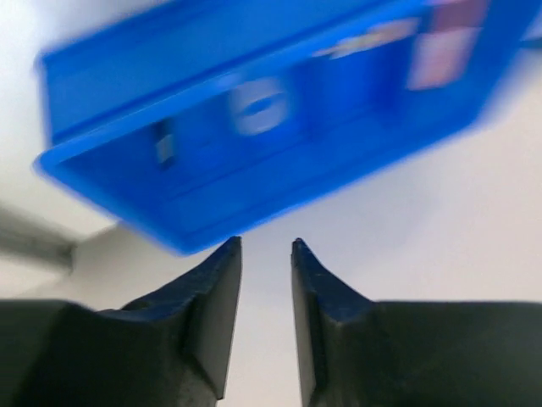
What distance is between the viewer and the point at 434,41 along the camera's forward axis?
27.2 cm

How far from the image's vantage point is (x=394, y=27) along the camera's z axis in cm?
25.7

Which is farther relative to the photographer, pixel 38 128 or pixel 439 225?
pixel 439 225

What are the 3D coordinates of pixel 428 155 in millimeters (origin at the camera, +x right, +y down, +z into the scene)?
(198, -60, 438)

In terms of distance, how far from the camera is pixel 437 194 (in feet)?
1.362

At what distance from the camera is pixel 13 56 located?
19.8 cm

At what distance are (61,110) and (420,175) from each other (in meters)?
0.391

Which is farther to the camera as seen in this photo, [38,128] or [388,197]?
[388,197]

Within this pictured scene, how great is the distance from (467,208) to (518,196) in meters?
0.063

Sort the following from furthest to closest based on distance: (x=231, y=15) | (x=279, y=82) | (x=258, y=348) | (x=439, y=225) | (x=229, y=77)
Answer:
(x=439, y=225)
(x=258, y=348)
(x=279, y=82)
(x=231, y=15)
(x=229, y=77)

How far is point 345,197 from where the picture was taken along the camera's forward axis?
1.412 ft

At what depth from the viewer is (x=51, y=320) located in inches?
1.28

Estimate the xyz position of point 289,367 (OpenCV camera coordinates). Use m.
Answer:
(0.012, 0.182, 0.361)

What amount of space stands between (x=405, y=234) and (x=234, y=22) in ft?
1.022

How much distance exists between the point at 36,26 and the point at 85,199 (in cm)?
10.3

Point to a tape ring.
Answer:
[255, 105]

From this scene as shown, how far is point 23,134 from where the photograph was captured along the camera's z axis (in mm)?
245

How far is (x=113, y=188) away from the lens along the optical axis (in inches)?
9.06
